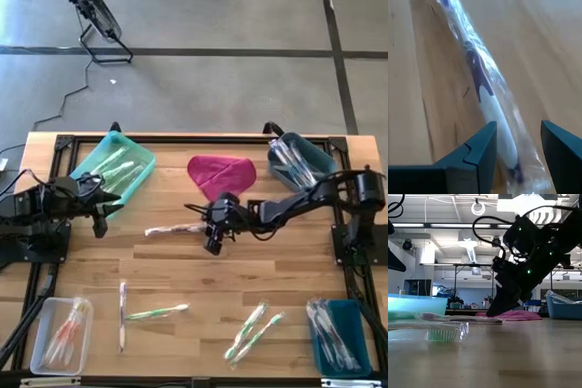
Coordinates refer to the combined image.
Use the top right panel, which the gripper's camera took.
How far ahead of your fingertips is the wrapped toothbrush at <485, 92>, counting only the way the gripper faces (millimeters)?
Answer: 32 mm.
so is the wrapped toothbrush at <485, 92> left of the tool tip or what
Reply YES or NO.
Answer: YES.
